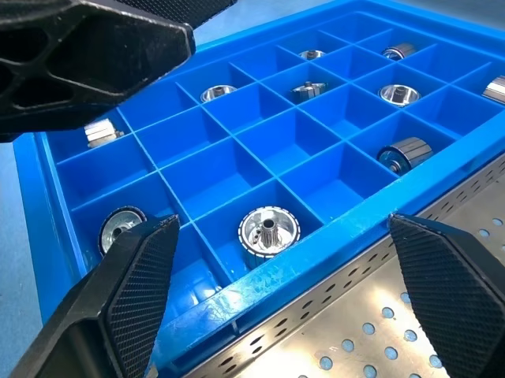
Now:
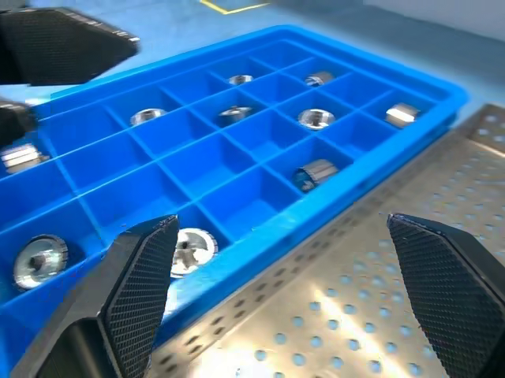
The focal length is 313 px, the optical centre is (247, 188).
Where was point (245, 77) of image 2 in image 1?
[316, 52]
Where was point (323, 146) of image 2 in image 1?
[412, 124]
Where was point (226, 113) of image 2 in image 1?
[299, 89]
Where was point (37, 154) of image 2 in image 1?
[114, 130]
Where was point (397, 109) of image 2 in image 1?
[499, 82]
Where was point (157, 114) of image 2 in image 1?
[227, 91]
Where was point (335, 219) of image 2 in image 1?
[434, 202]
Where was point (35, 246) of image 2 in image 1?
[119, 217]
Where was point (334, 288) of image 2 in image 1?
hidden
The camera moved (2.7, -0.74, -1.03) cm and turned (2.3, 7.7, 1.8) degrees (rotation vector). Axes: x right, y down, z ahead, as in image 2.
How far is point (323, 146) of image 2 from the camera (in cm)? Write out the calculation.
Match in image 1: (412, 124)
Lens distortion: small
Corrected for the turn = (412, 124) rotated by (-2.3, -7.7, -1.8) degrees = (359, 136)
Shift in x = 359 − 323 = 36 px
Pixels from centre = 359 − 247 = 112 px
Depth = (focal length × move right − pixels from centre × move ahead) / shift = (313 × 2.7 − 112 × (-1.03)) / 36 = (845.1 − (-115.36)) / 36 = 960.46 / 36 = 26.7 cm
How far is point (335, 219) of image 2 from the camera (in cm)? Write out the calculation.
Match in image 1: (434, 202)
Lens distortion: small
Corrected for the turn = (434, 202) rotated by (-2.3, -7.7, -1.8) degrees = (382, 208)
Shift in x = 382 − 335 = 47 px
Pixels from centre = 382 − 247 = 135 px
Depth = (focal length × move right − pixels from centre × move ahead) / shift = (313 × 2.7 − 135 × (-1.03)) / 47 = (845.1 − (-139.05)) / 47 = 984.15 / 47 = 20.9 cm
